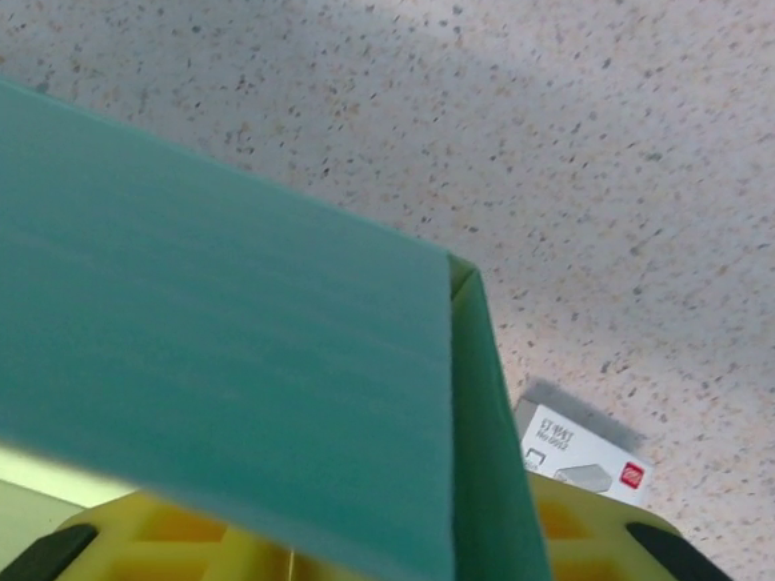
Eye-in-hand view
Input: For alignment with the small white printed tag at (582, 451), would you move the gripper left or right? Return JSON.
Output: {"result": "right"}
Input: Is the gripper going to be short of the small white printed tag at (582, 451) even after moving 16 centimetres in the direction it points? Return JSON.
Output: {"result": false}
